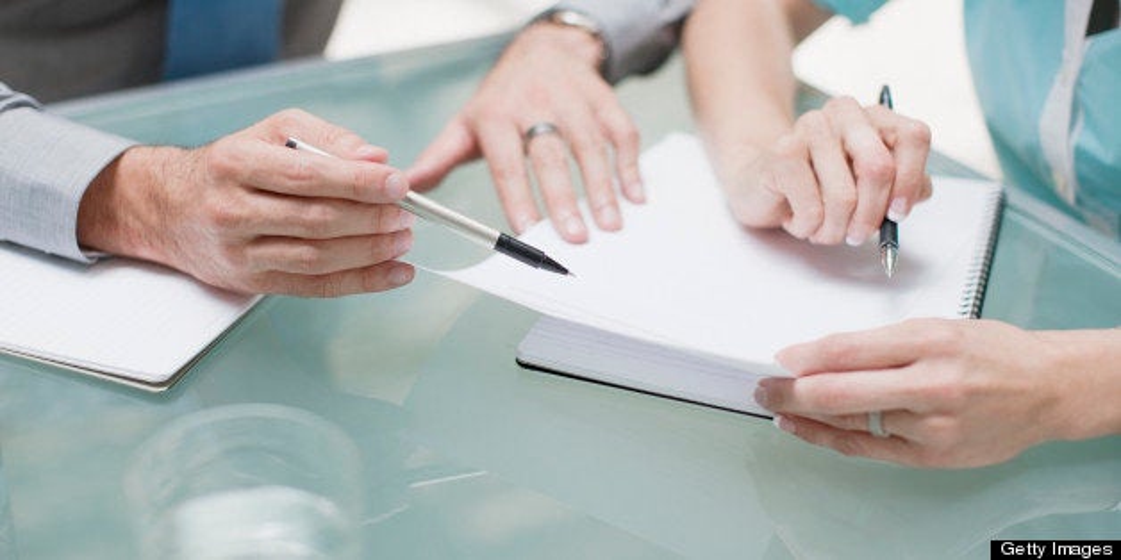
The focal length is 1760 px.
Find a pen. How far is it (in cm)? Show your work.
Position in the image: (463, 223)
Opposite edges: (288, 141), (570, 273)
Size in pixels = sqrt((570 - 288)^2 + (273 - 141)^2) = 311 px
True size: about 12.7 cm
Distance = focal length * true size / size in pixels = 1760 * 12.7 / 311 = 71.9 cm
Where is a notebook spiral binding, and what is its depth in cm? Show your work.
Position in the image: (982, 261)
Opposite edges: (966, 318), (1000, 191)
Size in pixels = sqrt((1000 - 966)^2 + (318 - 191)^2) = 131 px
True size: about 5.6 cm
Distance = focal length * true size / size in pixels = 1760 * 5.6 / 131 = 75.2 cm
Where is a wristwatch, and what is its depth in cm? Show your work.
Position in the image: (581, 25)
Opposite edges: (550, 9), (607, 50)
Size in pixels = sqrt((607 - 550)^2 + (50 - 9)^2) = 70 px
True size: about 3.8 cm
Distance = focal length * true size / size in pixels = 1760 * 3.8 / 70 = 95.5 cm
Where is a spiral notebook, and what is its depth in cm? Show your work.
Position in the image: (732, 284)
Opposite edges: (448, 273), (989, 252)
Size in pixels = sqrt((989 - 448)^2 + (273 - 252)^2) = 541 px
True size: about 22.8 cm
Distance = focal length * true size / size in pixels = 1760 * 22.8 / 541 = 74.2 cm
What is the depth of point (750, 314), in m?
0.723
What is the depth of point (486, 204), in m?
0.860
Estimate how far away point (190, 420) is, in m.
0.714
